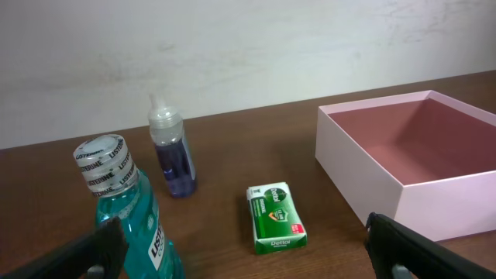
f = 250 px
The teal mouthwash bottle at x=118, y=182 doesn't move, so does the green packet have to travel farther from the camera or closer to the camera to get to it?
Answer:
Closer.
Picture-wise, does getting the teal mouthwash bottle to the green packet require moving it down or up?
Answer:
Down.
Pretend the robot grabs the teal mouthwash bottle and brings it to the green packet. Does the gripper carry it left or right in the frame?
Answer:
Right.
